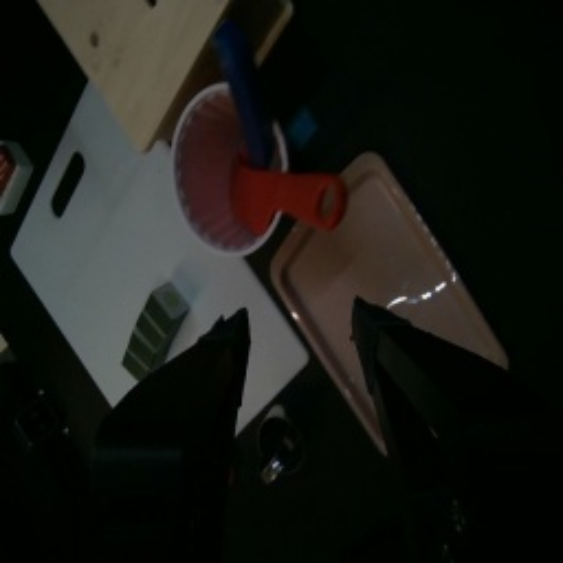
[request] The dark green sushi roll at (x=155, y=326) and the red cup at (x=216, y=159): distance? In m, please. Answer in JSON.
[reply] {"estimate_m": 0.194}
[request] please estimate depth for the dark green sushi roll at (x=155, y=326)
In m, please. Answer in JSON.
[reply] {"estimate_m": 0.410}
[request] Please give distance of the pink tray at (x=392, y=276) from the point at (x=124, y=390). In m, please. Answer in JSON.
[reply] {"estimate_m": 0.389}
